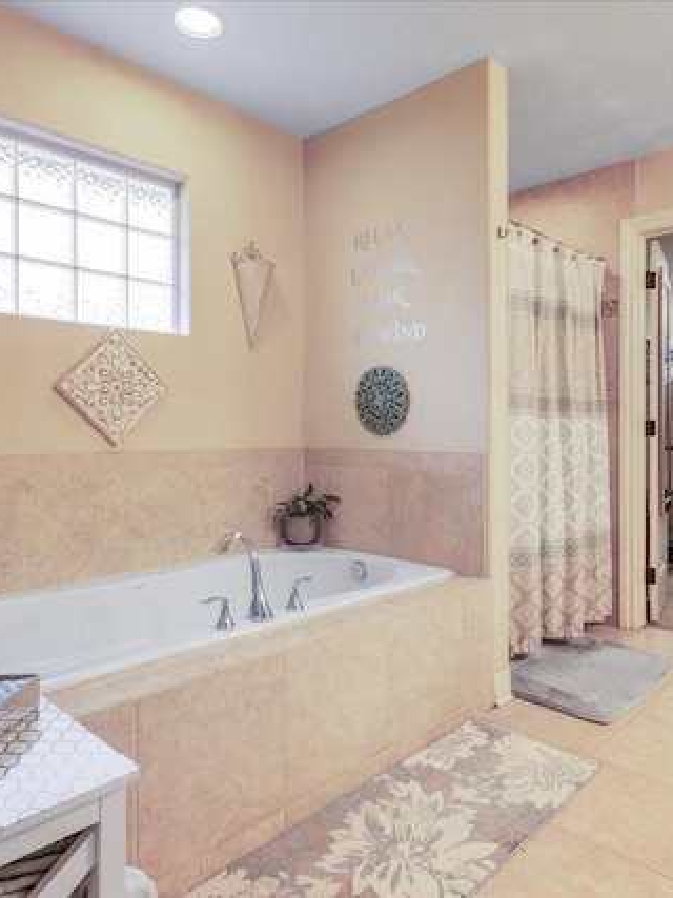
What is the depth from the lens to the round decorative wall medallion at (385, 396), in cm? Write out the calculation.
Edge pixels: (382, 365), (381, 437)
Real size across the view ≈ 32.1 cm
Size in the image = √((382 − 381)² + (437 − 365)²) = 72 px
Focal length ≈ 620 px
Distance from the camera = focal length × real size / size in the image = 620 × 32.1 / 72 = 276.4 cm
